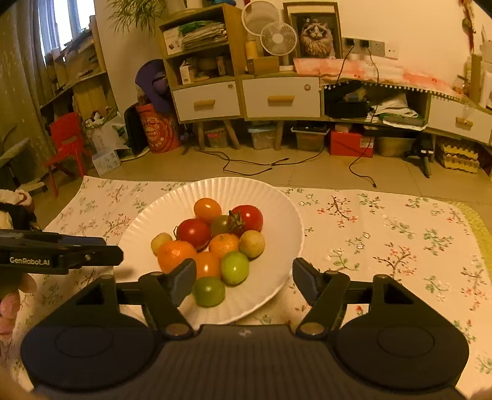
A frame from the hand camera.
**Can you confirm whether the green fruit near (234, 264) is narrower than 10 mm? (yes/no)**
no

**Imagine someone sliding the white fluted paper plate near (282, 231) over to the yellowish fruit near (161, 238). Right or left, in the image?**
left

**How should the green fruit near (234, 264) be displaced, using the camera's left/right, up/down and forward/back directions, so that it sits where the white fluted paper plate near (282, 231) is? Use millimetres. Positive means right and down and forward.**
(49, -27, 35)

